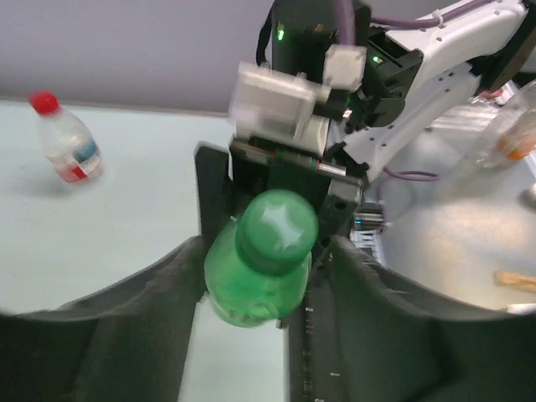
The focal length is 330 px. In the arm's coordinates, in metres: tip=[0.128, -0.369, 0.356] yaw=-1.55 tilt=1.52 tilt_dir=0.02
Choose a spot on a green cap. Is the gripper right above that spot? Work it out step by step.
Green cap: pixel (278, 225)
Where the gripper would land: (251, 373)
Offset right in the image ≈ 0.003 m
Offset up in the image ≈ -0.008 m (measured in the arm's xy plane; from this camera angle, the point appears above the landing spot)
Image right, in the arm's axes = (cos(yaw), sin(yaw)) = (cos(-1.55), sin(-1.55)) = (0.021, -1.000)
Image up, in the arm's axes = (-sin(yaw), cos(yaw)) = (1.000, 0.021)
Move = offset right * image right + offset up * image up = 0.003 * (0.021, -1.000) + (-0.008) * (1.000, 0.021) = (-0.008, -0.003) m
Goal = tip + move = (0.128, -0.369) + (-0.008, -0.003) = (0.120, -0.372) m
Distance to move = sqrt((-0.008)^2 + (-0.003)^2) = 0.009 m
Lined up (within 0.02 m)? 0.009 < 0.02, so yes
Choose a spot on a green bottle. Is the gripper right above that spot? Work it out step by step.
Green bottle: pixel (257, 263)
Where the gripper would land: (251, 373)
Offset right in the image ≈ -0.004 m
Offset up in the image ≈ -0.017 m (measured in the arm's xy plane; from this camera angle, the point appears above the landing spot)
Image right, in the arm's axes = (cos(yaw), sin(yaw)) = (cos(-1.55), sin(-1.55)) = (0.021, -1.000)
Image up, in the arm's axes = (-sin(yaw), cos(yaw)) = (1.000, 0.021)
Move = offset right * image right + offset up * image up = -0.004 * (0.021, -1.000) + (-0.017) * (1.000, 0.021) = (-0.017, 0.004) m
Goal = tip + move = (0.128, -0.369) + (-0.017, 0.004) = (0.111, -0.365) m
Distance to move = sqrt((-0.017)^2 + 0.004^2) = 0.017 m
Lined up (within 0.02 m)? 0.017 < 0.02, so yes
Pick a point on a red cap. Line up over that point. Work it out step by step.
Red cap: pixel (43, 100)
Where the gripper would land: (251, 373)
Offset right in the image ≈ -0.294 m
Offset up in the image ≈ 0.298 m
Image right, in the arm's axes = (cos(yaw), sin(yaw)) = (cos(-1.55), sin(-1.55)) = (0.021, -1.000)
Image up, in the arm's axes = (-sin(yaw), cos(yaw)) = (1.000, 0.021)
Move = offset right * image right + offset up * image up = -0.294 * (0.021, -1.000) + 0.298 * (1.000, 0.021) = (0.292, 0.300) m
Goal = tip + move = (0.128, -0.369) + (0.292, 0.300) = (0.420, -0.069) m
Distance to move = sqrt(0.292^2 + 0.300^2) = 0.419 m
Already lined up (within 0.02 m)? 0.419 >= 0.02, so no
